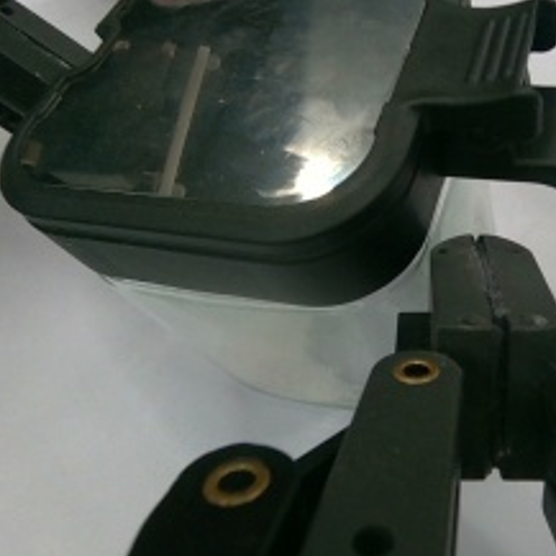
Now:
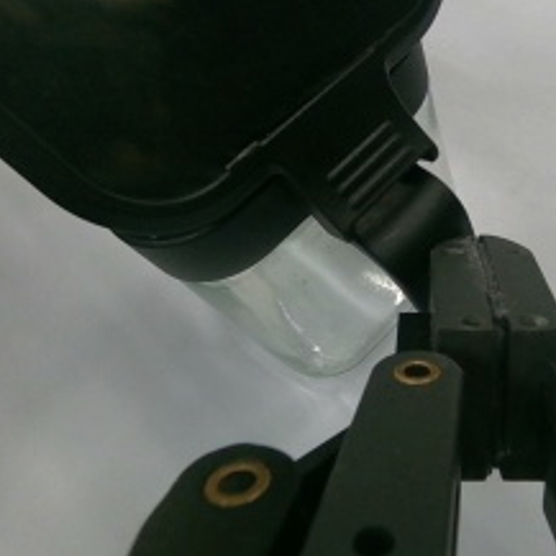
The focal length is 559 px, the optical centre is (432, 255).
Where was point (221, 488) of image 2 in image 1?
on the gripper
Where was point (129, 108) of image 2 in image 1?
moved
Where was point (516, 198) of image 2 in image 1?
hidden
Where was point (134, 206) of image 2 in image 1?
moved
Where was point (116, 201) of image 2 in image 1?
moved
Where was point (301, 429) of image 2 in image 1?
hidden
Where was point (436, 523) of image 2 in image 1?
on the gripper
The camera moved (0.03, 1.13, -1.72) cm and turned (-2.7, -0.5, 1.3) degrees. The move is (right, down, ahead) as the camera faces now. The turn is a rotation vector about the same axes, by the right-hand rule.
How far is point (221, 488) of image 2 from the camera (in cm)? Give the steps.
In image 1: it moves with the camera, so can't triangulate
Depth by eye ≈ 5.4 cm
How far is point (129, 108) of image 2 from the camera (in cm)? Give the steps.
In image 1: it moved, so can't triangulate
Depth by eye ≈ 8.2 cm
